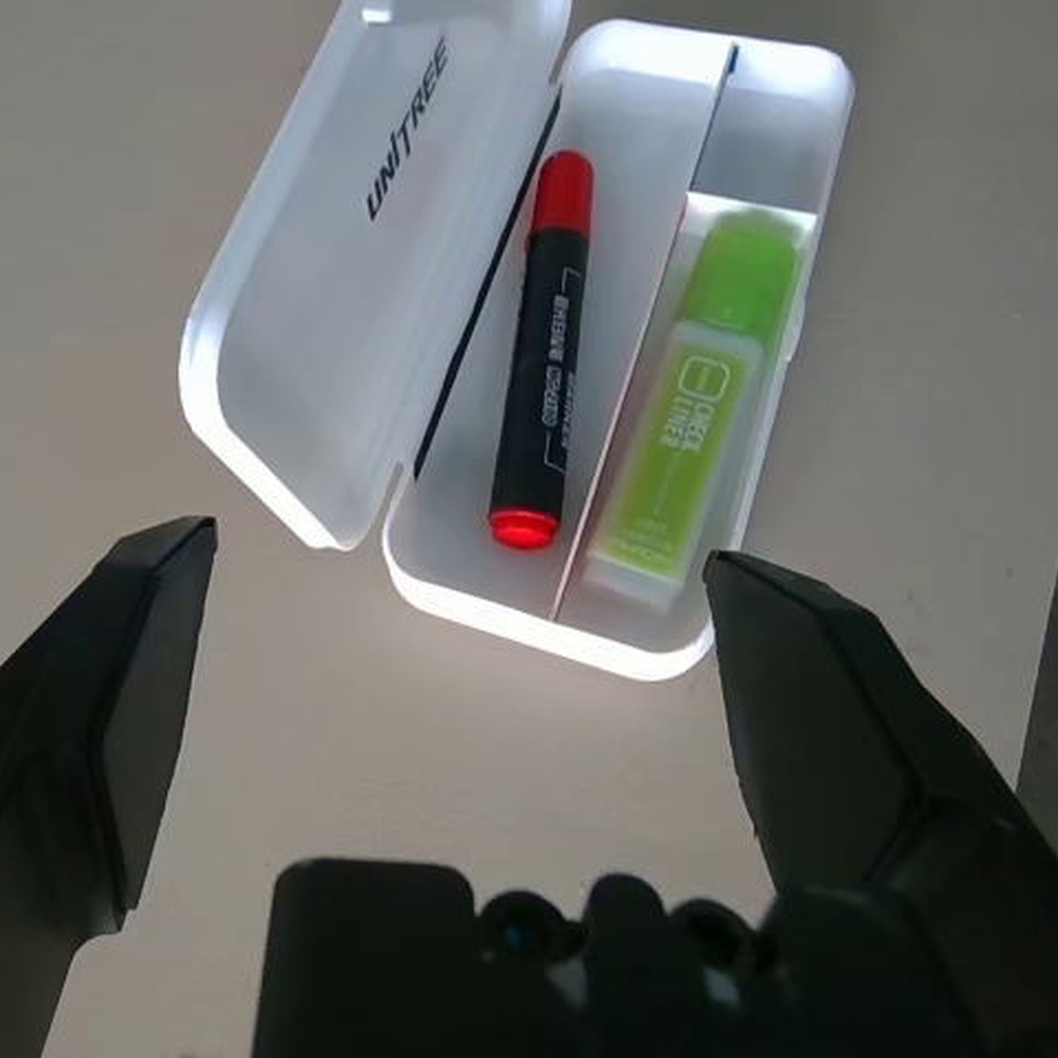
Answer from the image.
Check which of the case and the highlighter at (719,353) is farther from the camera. The highlighter.
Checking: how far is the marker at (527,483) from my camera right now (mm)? 219mm.
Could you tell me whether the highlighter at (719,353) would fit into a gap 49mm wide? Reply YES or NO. YES.
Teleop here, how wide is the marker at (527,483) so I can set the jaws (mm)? 16mm.
